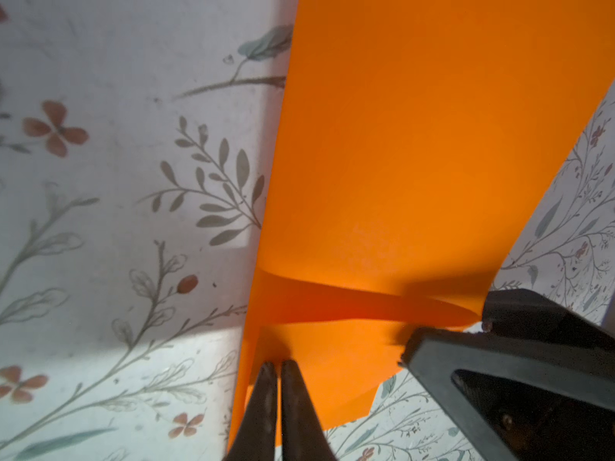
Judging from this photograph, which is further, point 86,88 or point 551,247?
point 551,247

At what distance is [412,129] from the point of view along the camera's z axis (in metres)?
0.091

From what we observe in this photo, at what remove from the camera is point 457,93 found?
3.55 inches

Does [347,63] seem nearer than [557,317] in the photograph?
Yes

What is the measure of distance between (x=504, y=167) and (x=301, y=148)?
7.9cm

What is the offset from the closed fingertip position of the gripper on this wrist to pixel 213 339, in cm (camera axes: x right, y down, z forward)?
(-2.7, -0.9, 0.8)

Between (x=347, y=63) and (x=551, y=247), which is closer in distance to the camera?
(x=347, y=63)

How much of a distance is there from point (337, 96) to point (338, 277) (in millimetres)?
63

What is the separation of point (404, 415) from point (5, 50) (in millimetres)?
267

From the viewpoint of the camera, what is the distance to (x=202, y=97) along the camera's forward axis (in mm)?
74

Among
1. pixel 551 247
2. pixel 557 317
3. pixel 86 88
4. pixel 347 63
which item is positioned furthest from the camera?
pixel 551 247

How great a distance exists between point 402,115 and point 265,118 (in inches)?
1.78

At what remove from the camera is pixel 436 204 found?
0.339 feet

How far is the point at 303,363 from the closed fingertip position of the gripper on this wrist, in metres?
0.015

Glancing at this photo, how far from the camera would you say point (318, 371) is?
112 mm

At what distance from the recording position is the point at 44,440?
8.1 cm

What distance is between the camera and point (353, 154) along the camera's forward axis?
9.2cm

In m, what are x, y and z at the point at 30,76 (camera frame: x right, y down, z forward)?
(-0.066, -0.035, 0.054)

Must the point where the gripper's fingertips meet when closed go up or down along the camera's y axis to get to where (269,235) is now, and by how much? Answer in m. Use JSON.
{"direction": "up", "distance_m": 0.048}

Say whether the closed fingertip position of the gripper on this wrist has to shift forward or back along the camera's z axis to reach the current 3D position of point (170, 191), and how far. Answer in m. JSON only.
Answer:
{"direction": "back", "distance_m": 0.017}

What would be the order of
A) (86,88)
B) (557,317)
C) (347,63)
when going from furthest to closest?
(557,317), (347,63), (86,88)

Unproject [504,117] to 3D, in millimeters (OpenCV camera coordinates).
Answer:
(69, -38, 99)

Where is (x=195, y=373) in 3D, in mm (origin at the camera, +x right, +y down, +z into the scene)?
(-47, 55, 102)

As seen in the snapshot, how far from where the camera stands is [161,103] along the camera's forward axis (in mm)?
69

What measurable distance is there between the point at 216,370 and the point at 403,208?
0.098 meters

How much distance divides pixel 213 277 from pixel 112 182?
0.143 feet

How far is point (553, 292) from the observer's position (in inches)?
10.28
